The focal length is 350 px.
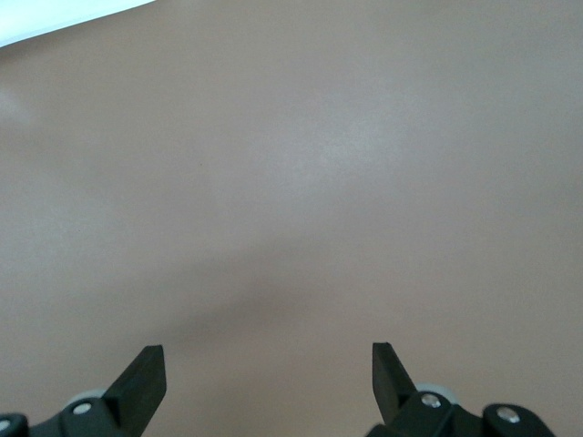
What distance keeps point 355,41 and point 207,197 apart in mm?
371

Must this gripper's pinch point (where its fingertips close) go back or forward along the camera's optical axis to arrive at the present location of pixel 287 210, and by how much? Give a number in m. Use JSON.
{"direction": "forward", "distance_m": 0.460}

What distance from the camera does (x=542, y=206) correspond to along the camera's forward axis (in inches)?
24.50

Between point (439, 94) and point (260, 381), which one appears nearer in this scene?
point (439, 94)

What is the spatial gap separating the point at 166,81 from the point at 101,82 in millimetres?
113

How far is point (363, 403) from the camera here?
25.67 inches

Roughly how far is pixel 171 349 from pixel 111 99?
458 millimetres

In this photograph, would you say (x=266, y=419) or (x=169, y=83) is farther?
(x=266, y=419)

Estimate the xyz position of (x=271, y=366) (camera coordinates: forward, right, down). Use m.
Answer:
(0.646, -0.040, 0.269)

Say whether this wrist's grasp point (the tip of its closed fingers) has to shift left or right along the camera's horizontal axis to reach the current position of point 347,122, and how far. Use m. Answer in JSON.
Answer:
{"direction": "right", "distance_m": 0.104}

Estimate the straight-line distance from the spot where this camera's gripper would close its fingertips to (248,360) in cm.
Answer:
52.6

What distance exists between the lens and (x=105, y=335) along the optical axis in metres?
0.640

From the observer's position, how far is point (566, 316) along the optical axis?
25.12 inches

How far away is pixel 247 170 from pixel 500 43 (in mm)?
488

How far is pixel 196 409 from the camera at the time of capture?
25.63 inches

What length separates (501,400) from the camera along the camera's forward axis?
25.63 inches

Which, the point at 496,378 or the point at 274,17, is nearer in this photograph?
the point at 274,17

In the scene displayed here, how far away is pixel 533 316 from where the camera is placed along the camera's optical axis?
63.9cm

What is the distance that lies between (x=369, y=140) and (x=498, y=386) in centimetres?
51.4

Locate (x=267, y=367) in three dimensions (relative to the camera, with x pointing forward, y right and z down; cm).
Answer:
(64.6, -4.8, 27.1)

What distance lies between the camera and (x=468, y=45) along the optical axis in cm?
60.0

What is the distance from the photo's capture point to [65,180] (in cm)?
62.1

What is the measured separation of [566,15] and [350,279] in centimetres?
58.1

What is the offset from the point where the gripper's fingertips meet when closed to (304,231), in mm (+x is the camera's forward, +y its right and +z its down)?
(463, 30, -39)

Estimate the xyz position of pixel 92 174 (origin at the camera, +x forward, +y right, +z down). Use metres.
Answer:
(0.620, -0.356, -0.081)
